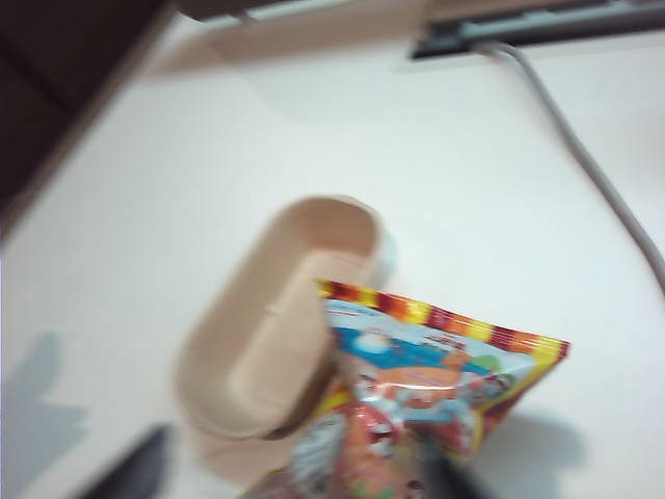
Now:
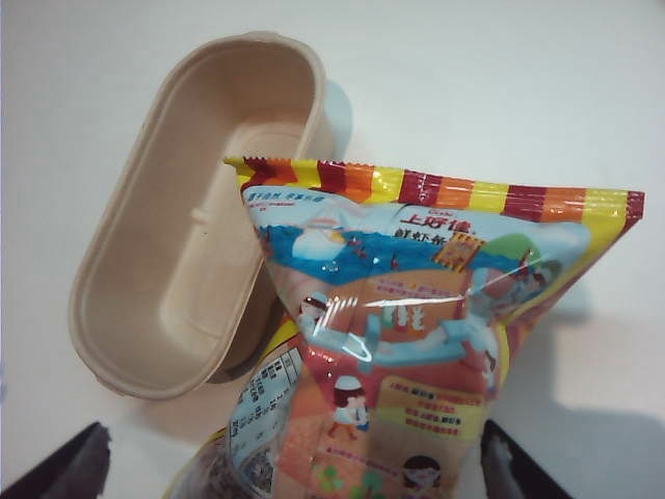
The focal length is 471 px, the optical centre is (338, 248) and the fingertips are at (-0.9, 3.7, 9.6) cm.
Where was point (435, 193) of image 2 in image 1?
[447, 323]
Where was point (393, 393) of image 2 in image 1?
[408, 438]
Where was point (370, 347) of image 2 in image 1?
[398, 409]
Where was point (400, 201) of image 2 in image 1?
[425, 324]
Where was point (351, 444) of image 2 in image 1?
[379, 466]
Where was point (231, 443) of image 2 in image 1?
[294, 466]
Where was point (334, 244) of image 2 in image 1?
[381, 344]
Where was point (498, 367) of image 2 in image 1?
[473, 436]
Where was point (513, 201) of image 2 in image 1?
[493, 335]
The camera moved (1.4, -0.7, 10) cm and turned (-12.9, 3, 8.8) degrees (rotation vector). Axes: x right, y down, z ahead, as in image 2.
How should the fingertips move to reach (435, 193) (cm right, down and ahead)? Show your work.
Match in image 1: (447, 323)
Lens distortion: small
Corrected for the turn = (447, 323) rotated by (12.9, -3, -8.8) degrees = (423, 201)
Parallax in x = 423 − 435 = -12 px
Pixels from centre = 423 − 338 = 85 px
Depth = (focal length × move right − pixels from centre × move ahead) ÷ parallax = (471 × 1.4 − 85 × 10) ÷ (-12) = (659.4 − 850) ÷ (-12) = -190.6 ÷ (-12) = 15.9 cm
Right of the camera = (x − centre x) × depth ÷ focal length = (435 − 338) × 15.9 ÷ 471 = 3.3 cm
Down from the camera = (y − centre y) × depth ÷ focal length = (193 − 248) × 15.9 ÷ 471 = -1.9 cm
Offset = (right, down, depth) − fingertips = (3.3, -1.9, 15.9) − (-0.9, 3.7, 9.6) = (4.2, -5.6, 6.3) cm
Between the fingers? no
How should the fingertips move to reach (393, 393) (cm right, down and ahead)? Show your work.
Match in image 1: (408, 438)
Lens distortion: small
Corrected for the turn = (408, 438) rotated by (12.9, -3, -8.8) degrees = (398, 313)
Parallax in y = 313 − 393 = -80 px
Pixels from centre = 313 − 248 = 65 px
Depth = (focal length × move down − pixels from centre × move ahead) ÷ parallax = (471 × (-0.7) − 65 × 10) ÷ (-80) = (-329.7 − 650) ÷ (-80) = -979.7 ÷ (-80) = 12.2 cm
Right of the camera = (x − centre x) × depth ÷ focal length = (393 − 338) × 12.2 ÷ 471 = 1.4 cm
Down from the camera = (y − centre y) × depth ÷ focal length = (393 − 248) × 12.2 ÷ 471 = 3.8 cm
Offset = (right, down, depth) − fingertips = (1.4, 3.8, 12.2) − (-0.9, 3.7, 9.6) = (2.3, 0.1, 2.6) cm
Between the fingers? no
